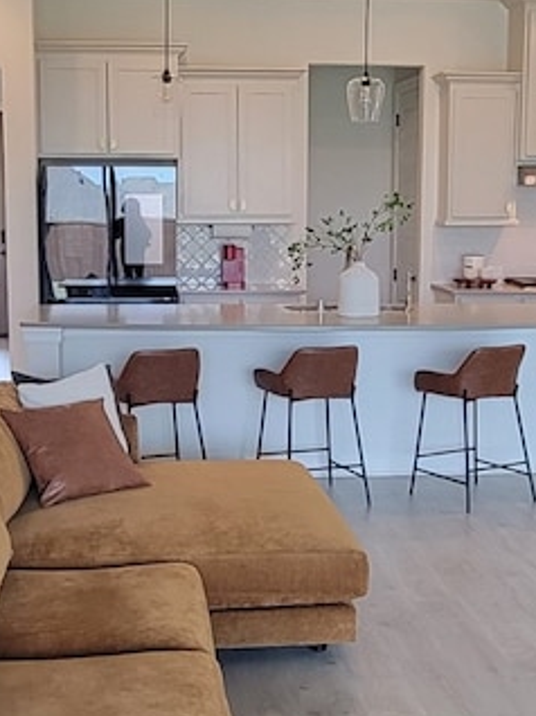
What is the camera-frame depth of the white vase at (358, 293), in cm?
667.6
